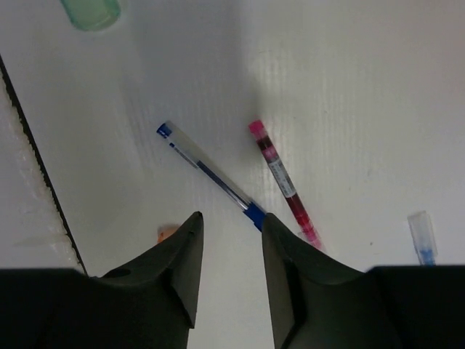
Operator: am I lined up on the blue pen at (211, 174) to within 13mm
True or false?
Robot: False.
